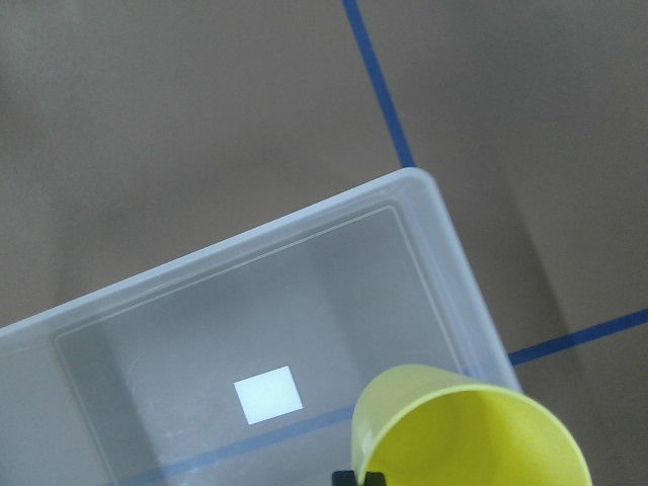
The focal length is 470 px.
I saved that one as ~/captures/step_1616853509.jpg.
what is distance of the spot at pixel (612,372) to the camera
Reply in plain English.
The camera sees the spot at pixel (612,372) at a depth of 35.3 cm.
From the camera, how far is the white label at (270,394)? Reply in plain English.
The white label at (270,394) has a depth from the camera of 36.7 cm.
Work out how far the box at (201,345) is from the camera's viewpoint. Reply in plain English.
The distance from the camera to the box at (201,345) is 36.9 cm.
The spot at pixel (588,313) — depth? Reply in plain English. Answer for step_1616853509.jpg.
The camera sees the spot at pixel (588,313) at a depth of 35.3 cm.
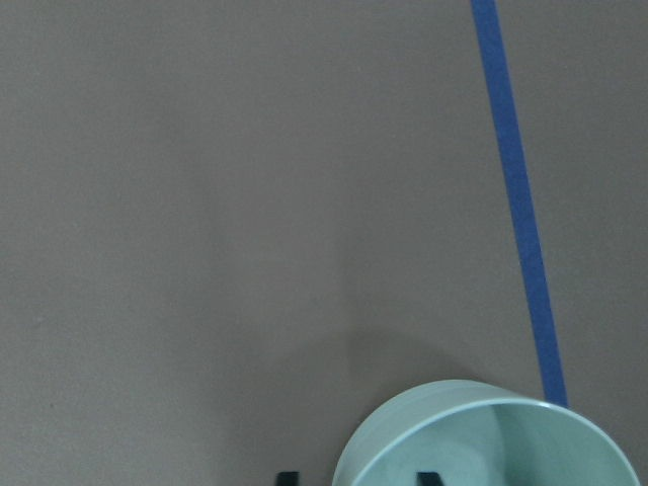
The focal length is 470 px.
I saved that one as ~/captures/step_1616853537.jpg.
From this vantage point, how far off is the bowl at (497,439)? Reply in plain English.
The bowl at (497,439) is at a depth of 20.5 cm.
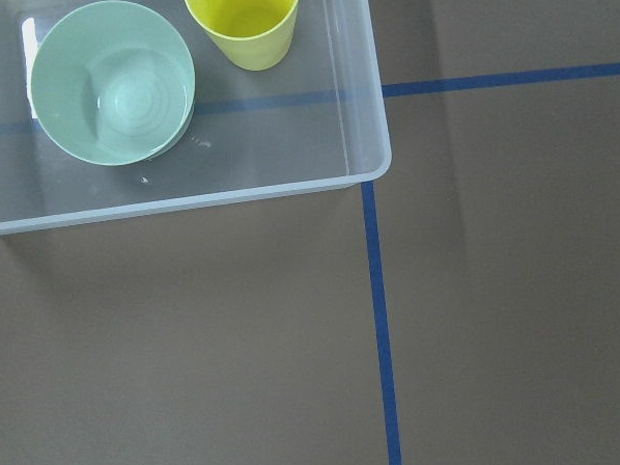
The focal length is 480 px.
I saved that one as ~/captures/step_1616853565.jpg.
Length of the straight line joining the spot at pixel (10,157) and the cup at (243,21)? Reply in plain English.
The cup at (243,21) lies at a distance from the spot at pixel (10,157) of about 22.1 cm.
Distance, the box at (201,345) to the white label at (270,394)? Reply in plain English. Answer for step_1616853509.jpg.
The direct distance between the box at (201,345) and the white label at (270,394) works out to 6.5 cm.
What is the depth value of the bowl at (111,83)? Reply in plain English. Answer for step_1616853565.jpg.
The camera's distance to the bowl at (111,83) comes out to 39.4 cm.
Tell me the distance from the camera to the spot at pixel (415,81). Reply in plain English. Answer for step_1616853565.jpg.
The spot at pixel (415,81) has a depth from the camera of 39.6 cm.
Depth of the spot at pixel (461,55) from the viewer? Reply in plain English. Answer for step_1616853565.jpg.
From the look of it, the spot at pixel (461,55) is 39.7 cm from the camera.
